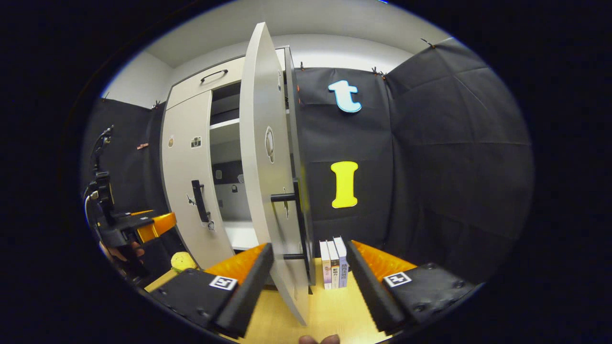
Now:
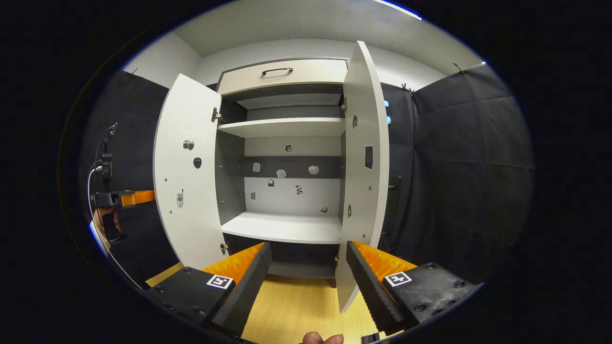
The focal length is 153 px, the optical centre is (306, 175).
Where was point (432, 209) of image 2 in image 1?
[420, 201]
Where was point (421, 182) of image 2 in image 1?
[404, 171]
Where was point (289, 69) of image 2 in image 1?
[225, 71]
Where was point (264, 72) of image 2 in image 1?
[202, 79]
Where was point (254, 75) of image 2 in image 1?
[194, 84]
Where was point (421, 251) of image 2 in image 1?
[414, 247]
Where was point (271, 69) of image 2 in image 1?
[209, 74]
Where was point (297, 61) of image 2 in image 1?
[235, 60]
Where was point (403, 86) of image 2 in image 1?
[374, 70]
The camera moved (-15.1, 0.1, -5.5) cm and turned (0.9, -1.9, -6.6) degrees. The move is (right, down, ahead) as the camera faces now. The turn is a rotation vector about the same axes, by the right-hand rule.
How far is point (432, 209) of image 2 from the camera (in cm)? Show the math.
Match in image 1: (420, 201)
Lens distortion: too large to triangulate
Depth ~ 65.8 cm
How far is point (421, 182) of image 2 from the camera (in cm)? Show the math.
Match in image 1: (404, 171)
Lens distortion: too large to triangulate
Depth ~ 78.2 cm
